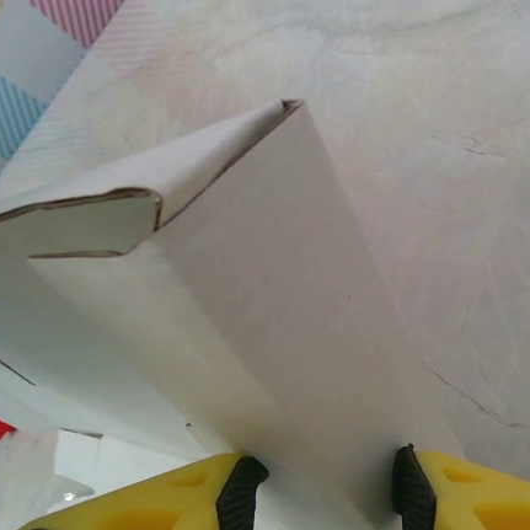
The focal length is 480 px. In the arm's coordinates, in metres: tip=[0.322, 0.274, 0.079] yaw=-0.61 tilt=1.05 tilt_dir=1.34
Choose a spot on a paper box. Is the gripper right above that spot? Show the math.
Paper box: at (193, 283)
Where the gripper would land: (325, 478)
Error right in the picture ~ 0.011 m (measured in the arm's xy plane; from this camera angle, the point appears left of the landing spot)
Error up in the picture ~ 0.017 m
Picture right, in the arm's axes = (cos(yaw), sin(yaw)) = (cos(-0.61), sin(-0.61)) = (0.820, -0.573)
Picture up, in the arm's axes = (-sin(yaw), cos(yaw)) = (0.573, 0.820)
Move = error right * picture right + error up * picture up = 0.011 * (0.820, -0.573) + 0.017 * (0.573, 0.820) = (0.019, 0.008) m
Goal = tip + move = (0.322, 0.274) + (0.019, 0.008) = (0.341, 0.282) m
Distance to move = sqrt(0.019**2 + 0.008**2) = 0.021 m
Lined up (within 0.02 m)? 0.021 >= 0.02, so no
